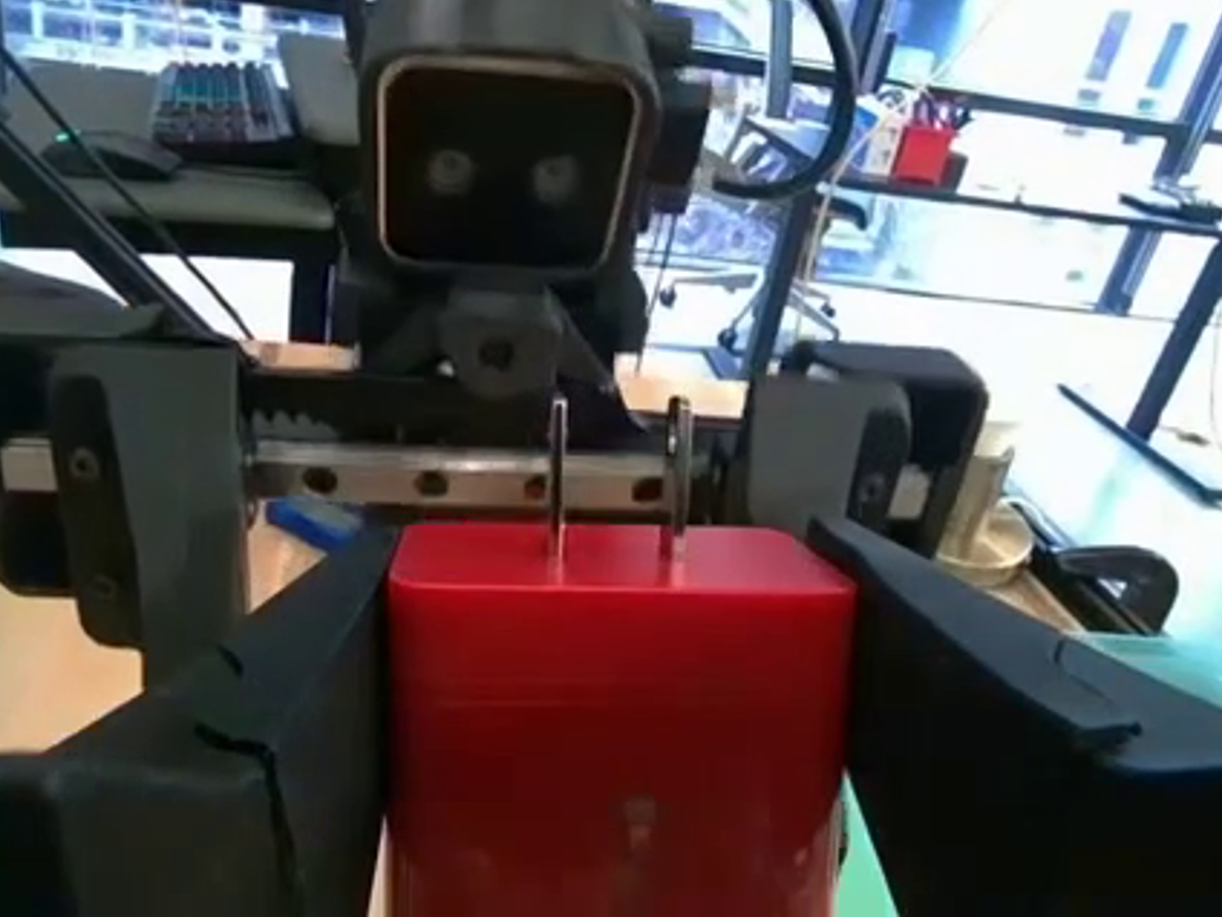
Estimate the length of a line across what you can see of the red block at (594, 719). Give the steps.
True size ≈ 4.2 cm
Opposite edges: (393, 719), (843, 719)
Size in the image = 843 - 393 = 450 px
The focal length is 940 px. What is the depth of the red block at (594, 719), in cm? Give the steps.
Depth = focal length · true size / size in the image = 940 · 4.2 / 450 = 8.8 cm
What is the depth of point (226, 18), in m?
2.472
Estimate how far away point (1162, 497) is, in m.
2.592
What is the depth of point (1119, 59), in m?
2.893
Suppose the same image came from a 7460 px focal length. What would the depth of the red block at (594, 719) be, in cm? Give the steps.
Depth = focal length · true size / size in the image = 7460 · 4.2 / 450 = 69.6 cm
